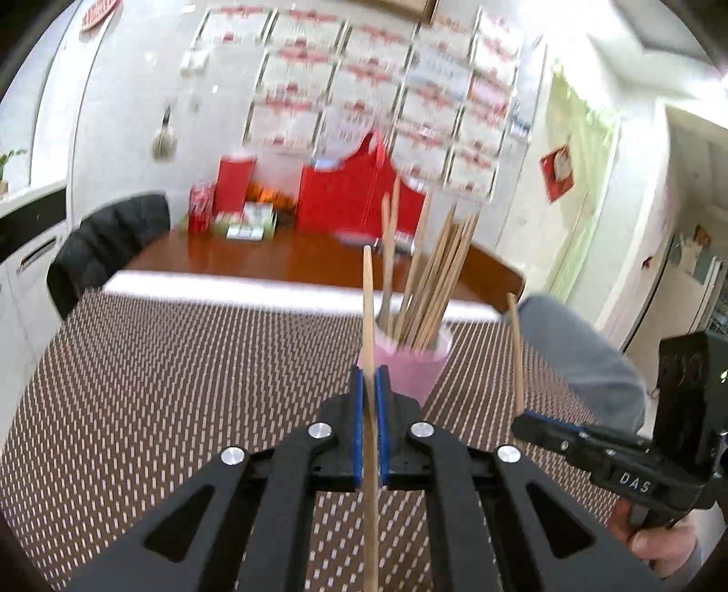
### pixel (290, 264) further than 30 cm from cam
Yes

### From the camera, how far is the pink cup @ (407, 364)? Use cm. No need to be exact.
22

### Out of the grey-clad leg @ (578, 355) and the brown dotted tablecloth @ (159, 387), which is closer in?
brown dotted tablecloth

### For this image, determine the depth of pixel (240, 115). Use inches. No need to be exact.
29

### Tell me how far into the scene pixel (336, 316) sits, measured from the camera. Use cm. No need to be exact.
45

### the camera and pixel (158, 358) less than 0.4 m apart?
Yes

